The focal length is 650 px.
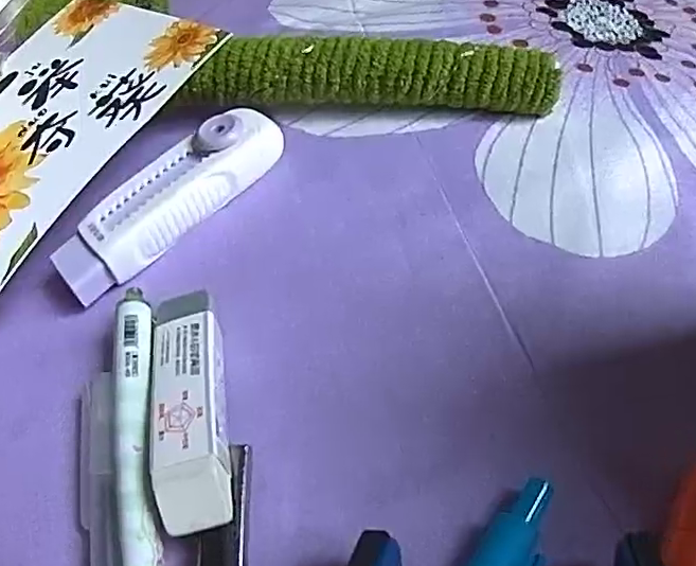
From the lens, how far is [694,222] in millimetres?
171

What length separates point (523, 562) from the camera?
4.65 inches

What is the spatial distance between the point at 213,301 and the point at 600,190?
0.12 meters

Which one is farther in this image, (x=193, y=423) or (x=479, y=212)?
(x=479, y=212)

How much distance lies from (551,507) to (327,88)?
14.4 cm

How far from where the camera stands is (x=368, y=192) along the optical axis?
192 mm

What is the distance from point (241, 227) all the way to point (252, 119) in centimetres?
3.5

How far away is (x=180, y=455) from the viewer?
0.435 ft

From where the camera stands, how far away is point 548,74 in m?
0.19

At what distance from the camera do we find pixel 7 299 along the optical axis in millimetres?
191

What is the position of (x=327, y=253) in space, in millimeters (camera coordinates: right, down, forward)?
(-6, -8, 180)

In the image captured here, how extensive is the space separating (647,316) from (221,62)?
15.4 centimetres

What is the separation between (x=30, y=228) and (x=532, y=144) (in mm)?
154

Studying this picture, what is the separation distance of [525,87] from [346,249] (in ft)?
0.25

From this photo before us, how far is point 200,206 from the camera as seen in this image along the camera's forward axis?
189mm

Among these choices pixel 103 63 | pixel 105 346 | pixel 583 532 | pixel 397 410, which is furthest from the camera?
pixel 103 63

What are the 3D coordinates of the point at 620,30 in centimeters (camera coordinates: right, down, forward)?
(10.4, -10.8, 23.7)

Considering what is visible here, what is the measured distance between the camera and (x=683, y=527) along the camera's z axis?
0.372 ft

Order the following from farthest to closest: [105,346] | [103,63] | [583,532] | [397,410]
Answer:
[103,63]
[105,346]
[397,410]
[583,532]

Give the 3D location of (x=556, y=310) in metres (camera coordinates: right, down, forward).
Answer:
(0.053, 0.006, 0.158)

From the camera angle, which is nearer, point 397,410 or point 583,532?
point 583,532

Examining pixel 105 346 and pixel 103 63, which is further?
pixel 103 63

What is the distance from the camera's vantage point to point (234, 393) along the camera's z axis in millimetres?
158
